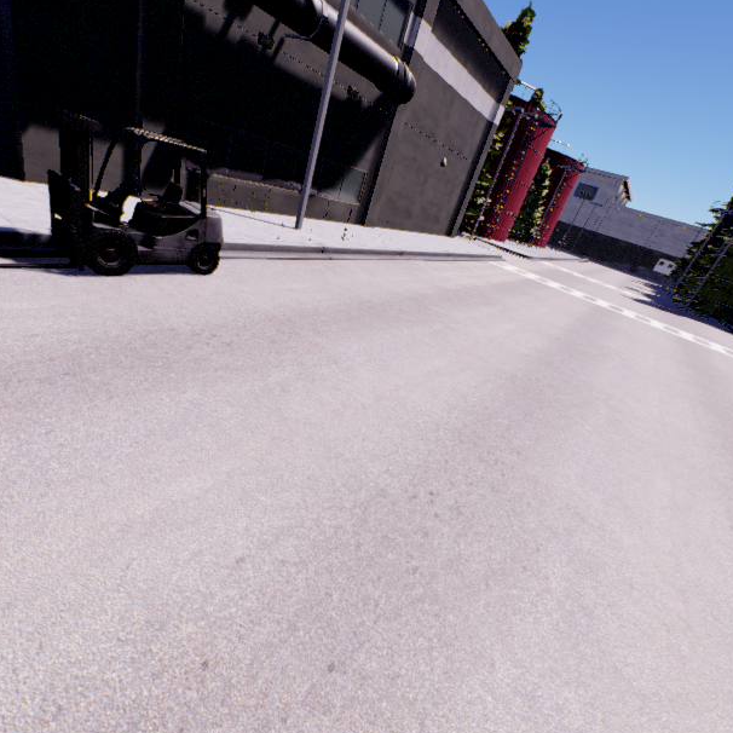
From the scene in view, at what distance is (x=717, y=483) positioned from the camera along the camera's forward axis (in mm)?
6244

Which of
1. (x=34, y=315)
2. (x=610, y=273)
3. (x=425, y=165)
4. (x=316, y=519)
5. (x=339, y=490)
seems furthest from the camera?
(x=610, y=273)

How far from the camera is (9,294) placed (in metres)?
4.98

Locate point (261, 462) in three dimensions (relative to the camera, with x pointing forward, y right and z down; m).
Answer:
(3.72, -1.01, 0.92)

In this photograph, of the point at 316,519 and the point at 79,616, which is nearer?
the point at 79,616

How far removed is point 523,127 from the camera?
36.7 meters

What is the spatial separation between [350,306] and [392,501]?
5553mm

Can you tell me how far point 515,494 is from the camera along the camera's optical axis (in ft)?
14.6

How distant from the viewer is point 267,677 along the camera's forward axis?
2.25 metres

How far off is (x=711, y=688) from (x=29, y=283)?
8593 mm

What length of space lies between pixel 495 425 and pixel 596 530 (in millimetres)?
1833

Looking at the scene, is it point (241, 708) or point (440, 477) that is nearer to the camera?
point (241, 708)

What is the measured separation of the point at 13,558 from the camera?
7.84ft

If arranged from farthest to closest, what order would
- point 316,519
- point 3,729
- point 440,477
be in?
point 440,477
point 316,519
point 3,729

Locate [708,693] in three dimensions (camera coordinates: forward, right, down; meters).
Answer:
(3.01, 2.60, 2.49)

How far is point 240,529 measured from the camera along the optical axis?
303 cm

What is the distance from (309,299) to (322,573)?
6.18m

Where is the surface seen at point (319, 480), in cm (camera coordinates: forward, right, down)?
(373, -45, 110)

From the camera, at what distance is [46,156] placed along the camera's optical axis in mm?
8928

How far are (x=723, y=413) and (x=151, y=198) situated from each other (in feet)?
53.4

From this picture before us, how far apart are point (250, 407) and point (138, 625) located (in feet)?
7.84

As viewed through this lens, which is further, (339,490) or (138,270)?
(138,270)

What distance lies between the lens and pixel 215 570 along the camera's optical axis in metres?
2.70
